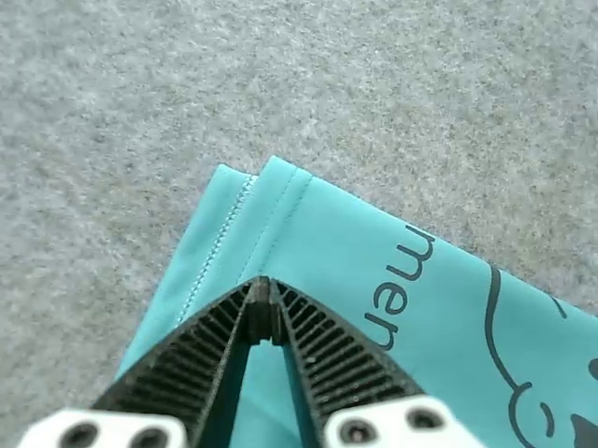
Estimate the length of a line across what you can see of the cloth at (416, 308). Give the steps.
Physical size ≈ 15.7 cm
Edges: (172, 260), (589, 342)
Size in the image = √((589 − 172)² + (342 − 260)²) = 425 px
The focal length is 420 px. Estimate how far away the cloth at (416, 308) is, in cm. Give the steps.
Depth = focal length × physical size ÷ size in the image = 420 × 15.7 ÷ 425 = 15.5 cm
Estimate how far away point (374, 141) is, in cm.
18.0
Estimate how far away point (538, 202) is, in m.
0.18
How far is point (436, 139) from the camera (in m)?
0.18
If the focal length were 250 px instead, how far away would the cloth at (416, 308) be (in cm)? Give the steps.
Depth = focal length × physical size ÷ size in the image = 250 × 15.7 ÷ 425 = 9.2 cm
